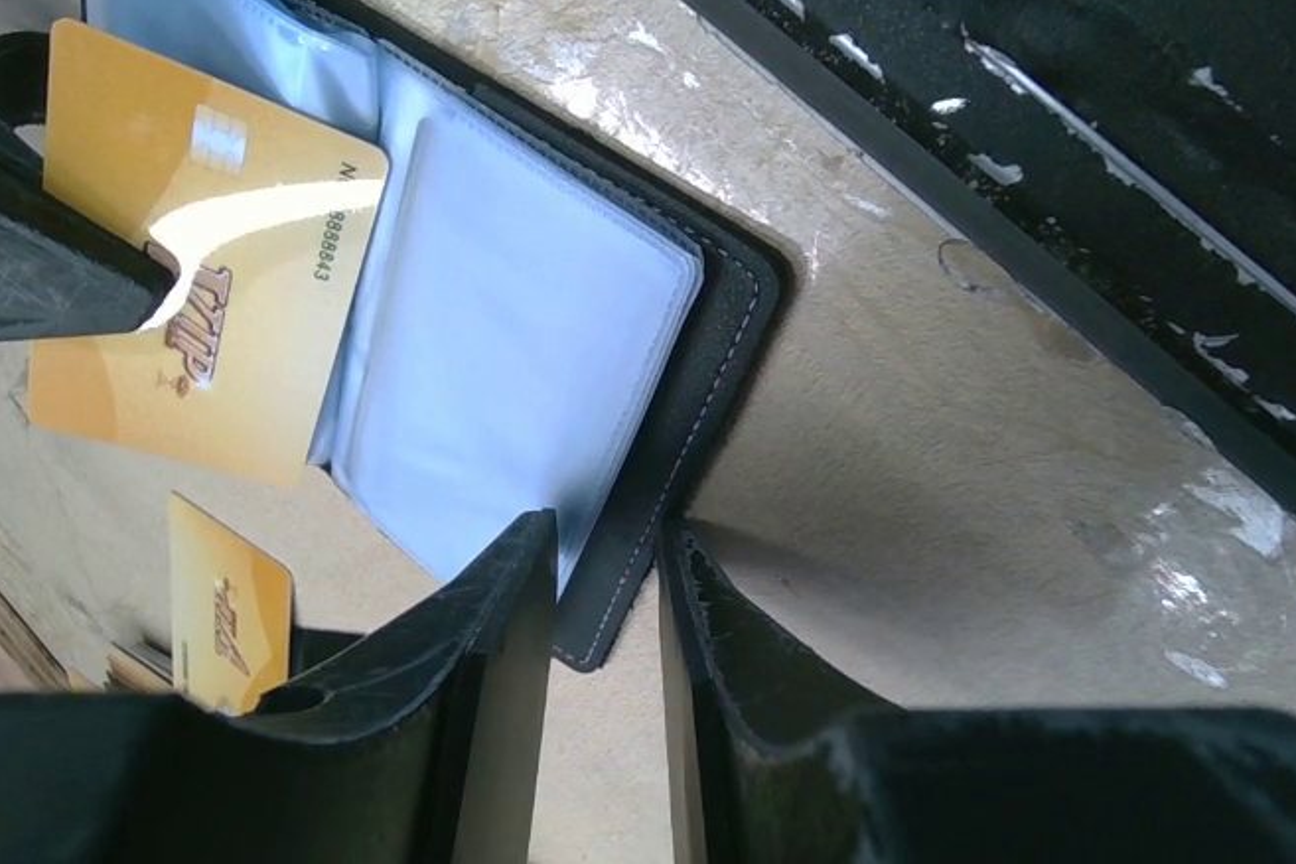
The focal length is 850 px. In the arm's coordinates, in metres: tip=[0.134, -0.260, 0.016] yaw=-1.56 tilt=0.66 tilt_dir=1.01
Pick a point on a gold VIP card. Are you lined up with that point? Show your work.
Gold VIP card: at (182, 162)
Spot straight below the gripper: (608, 535)
Gap right in the picture ≈ -0.076 m
Gap up in the picture ≈ 0.058 m
Picture right, in the arm's axes = (cos(yaw), sin(yaw)) = (cos(-1.56), sin(-1.56)) = (0.011, -1.000)
Picture up, in the arm's axes = (-sin(yaw), cos(yaw)) = (1.000, 0.011)
Move = gap right × picture right + gap up × picture up = -0.076 × (0.011, -1.000) + 0.058 × (1.000, 0.011) = (0.057, 0.077) m
New position = tip + move = (0.134, -0.260) + (0.057, 0.077) = (0.191, -0.183) m
Distance to move = √(0.057² + 0.077²) = 0.096 m
Lined up (within 0.02 m)? 0.096 ≥ 0.02, so no
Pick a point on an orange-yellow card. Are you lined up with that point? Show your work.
Orange-yellow card: at (229, 612)
Spot straight below the gripper: (608, 535)
Gap right in the picture ≈ -0.142 m
Gap up in the picture ≈ -0.090 m
Picture right, in the arm's axes = (cos(yaw), sin(yaw)) = (cos(-1.56), sin(-1.56)) = (0.011, -1.000)
Picture up, in the arm's axes = (-sin(yaw), cos(yaw)) = (1.000, 0.011)
Move = gap right × picture right + gap up × picture up = -0.142 × (0.011, -1.000) + (-0.090) × (1.000, 0.011) = (-0.092, 0.141) m
New position = tip + move = (0.134, -0.260) + (-0.092, 0.141) = (0.042, -0.119) m
Distance to move = √((-0.092)² + 0.141²) = 0.168 m
Lined up (within 0.02 m)? 0.168 ≥ 0.02, so no
